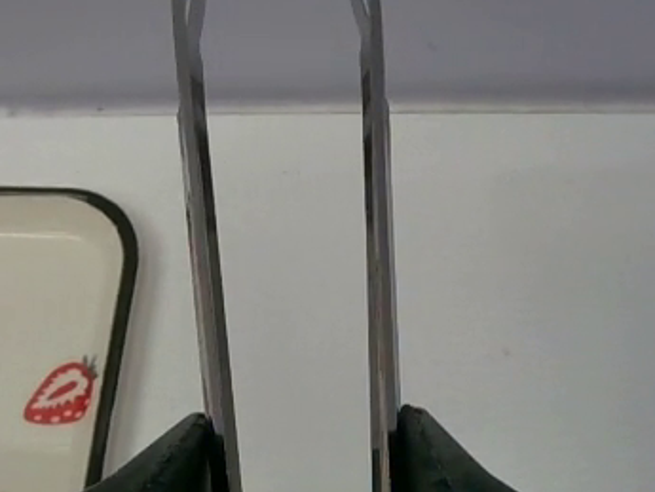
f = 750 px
point column 614, row 97 z distance from camera:
40 cm
point column 232, row 268 depth value:
38 cm
point column 399, row 282 distance from point column 614, row 97:
15 cm
estimated depth of point column 217, row 84:
41 cm
point column 399, row 282 camera depth:
37 cm
